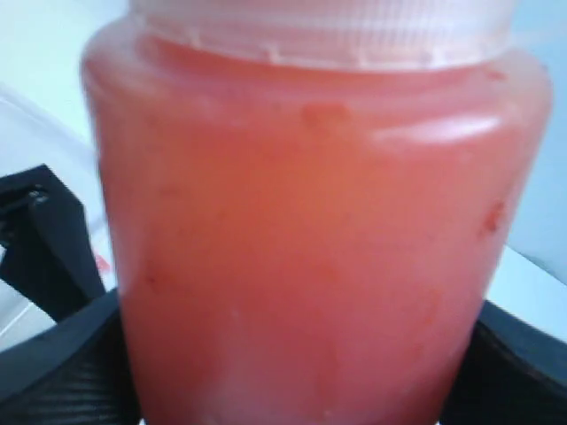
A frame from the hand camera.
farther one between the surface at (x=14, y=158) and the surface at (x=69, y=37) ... the surface at (x=69, y=37)
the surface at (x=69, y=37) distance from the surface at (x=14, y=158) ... 16 centimeters
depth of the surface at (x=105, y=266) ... 32 centimeters
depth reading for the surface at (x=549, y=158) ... 42 centimeters
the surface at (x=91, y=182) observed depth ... 35 centimeters
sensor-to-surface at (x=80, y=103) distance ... 39 centimeters
